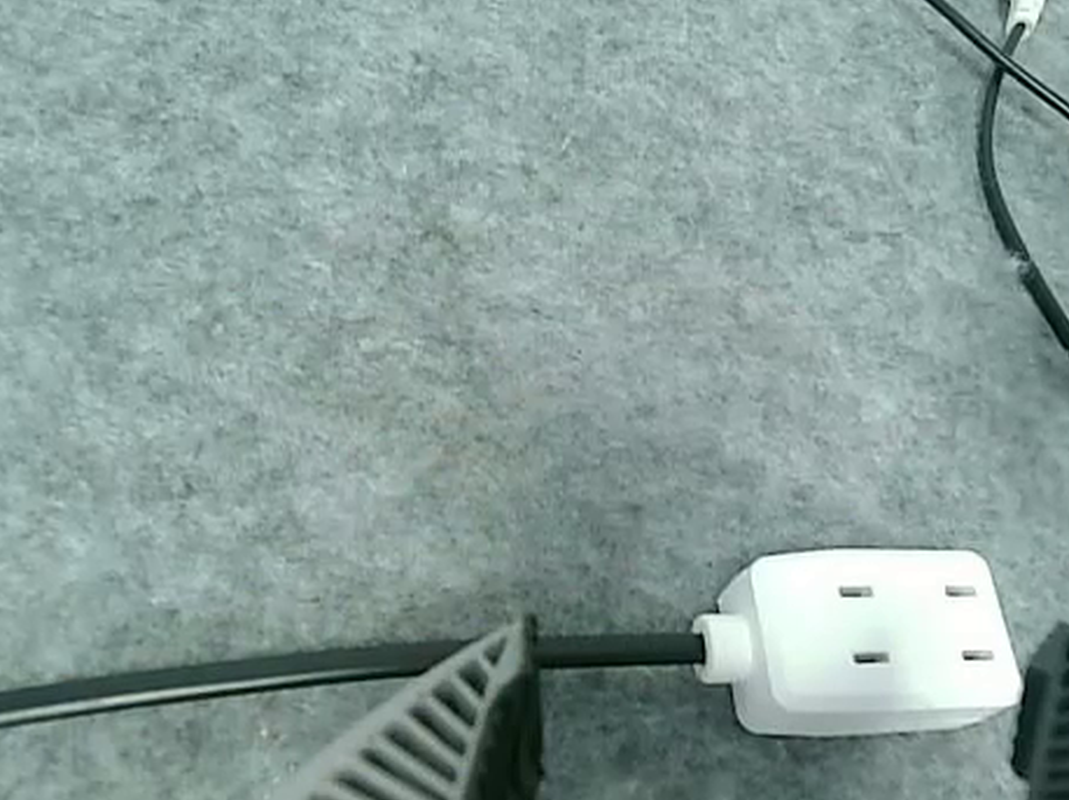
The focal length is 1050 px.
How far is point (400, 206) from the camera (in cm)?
21.5
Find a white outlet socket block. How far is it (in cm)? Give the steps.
Pixel: (829, 640)
Endpoints: (853, 552), (861, 734)
Size in the image = sqrt((861 - 853)^2 + (734 - 552)^2) = 182 px
Actual size ≈ 3.1 cm
Distance = focal length * actual size / size in the image = 1050 * 3.1 / 182 = 17.9 cm
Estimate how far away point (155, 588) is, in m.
0.165
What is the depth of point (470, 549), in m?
0.184
